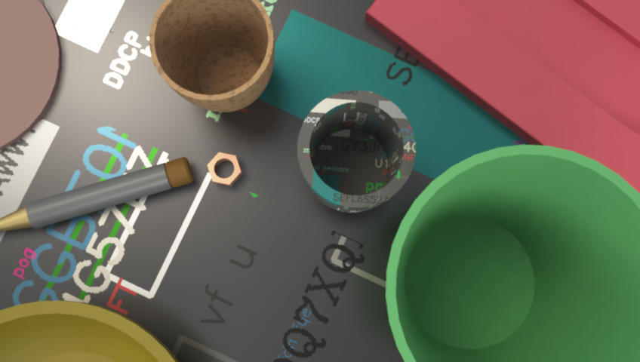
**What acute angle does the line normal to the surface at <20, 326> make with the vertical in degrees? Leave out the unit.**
65

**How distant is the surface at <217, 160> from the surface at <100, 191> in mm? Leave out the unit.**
51

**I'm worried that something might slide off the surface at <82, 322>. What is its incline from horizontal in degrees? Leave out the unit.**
57

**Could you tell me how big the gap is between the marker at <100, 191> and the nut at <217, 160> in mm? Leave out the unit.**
8

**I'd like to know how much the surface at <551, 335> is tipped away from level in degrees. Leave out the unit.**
82

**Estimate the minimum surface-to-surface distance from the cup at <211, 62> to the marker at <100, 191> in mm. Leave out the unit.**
23

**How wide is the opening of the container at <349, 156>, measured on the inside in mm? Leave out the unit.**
35

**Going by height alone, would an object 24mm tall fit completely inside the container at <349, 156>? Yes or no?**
yes

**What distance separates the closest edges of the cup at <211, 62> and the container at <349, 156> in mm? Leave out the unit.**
23

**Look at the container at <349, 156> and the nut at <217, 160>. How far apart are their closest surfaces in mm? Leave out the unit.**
27

